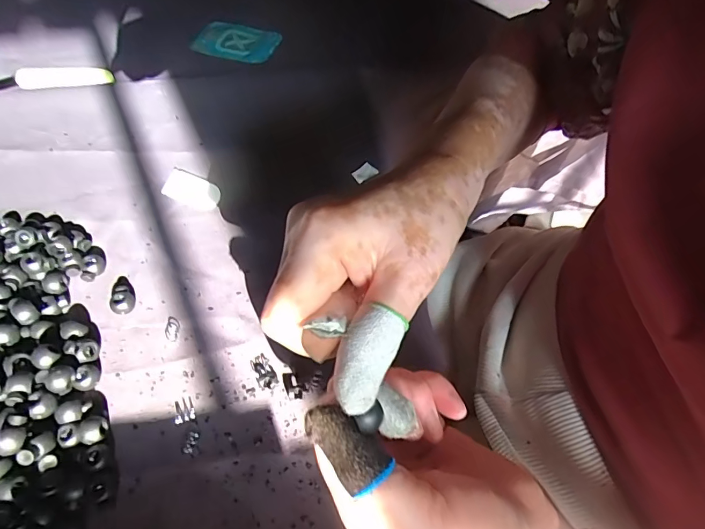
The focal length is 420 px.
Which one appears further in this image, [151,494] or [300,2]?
[300,2]

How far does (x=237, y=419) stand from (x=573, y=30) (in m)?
0.327

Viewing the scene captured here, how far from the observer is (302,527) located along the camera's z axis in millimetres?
232

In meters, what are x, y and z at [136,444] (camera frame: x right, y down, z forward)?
(-0.130, 0.108, 0.255)

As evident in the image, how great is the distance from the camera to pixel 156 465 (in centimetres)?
24.8

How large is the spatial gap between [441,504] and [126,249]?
0.287m

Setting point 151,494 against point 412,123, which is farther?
point 412,123

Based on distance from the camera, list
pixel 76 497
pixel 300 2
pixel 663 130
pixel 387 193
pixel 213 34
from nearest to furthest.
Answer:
pixel 387 193
pixel 663 130
pixel 76 497
pixel 213 34
pixel 300 2

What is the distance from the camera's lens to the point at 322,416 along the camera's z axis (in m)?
0.162

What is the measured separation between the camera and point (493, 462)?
195 millimetres

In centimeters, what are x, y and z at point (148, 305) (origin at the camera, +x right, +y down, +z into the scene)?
(-14.6, 2.9, 30.3)

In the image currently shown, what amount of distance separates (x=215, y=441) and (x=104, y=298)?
0.136 meters

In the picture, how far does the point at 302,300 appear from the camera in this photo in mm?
162

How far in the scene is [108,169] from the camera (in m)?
0.363

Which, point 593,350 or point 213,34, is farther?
point 213,34

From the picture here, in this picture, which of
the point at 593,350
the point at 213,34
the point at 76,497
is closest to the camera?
the point at 76,497

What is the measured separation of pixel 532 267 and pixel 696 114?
0.194 meters

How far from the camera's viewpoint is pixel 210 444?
0.834 ft

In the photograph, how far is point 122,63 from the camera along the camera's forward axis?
49.0cm

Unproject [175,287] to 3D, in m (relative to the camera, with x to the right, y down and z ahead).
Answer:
(-0.129, 0.017, 0.308)

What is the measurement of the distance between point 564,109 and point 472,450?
9.95 inches

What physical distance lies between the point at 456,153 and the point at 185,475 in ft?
0.769

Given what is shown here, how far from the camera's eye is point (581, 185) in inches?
27.41
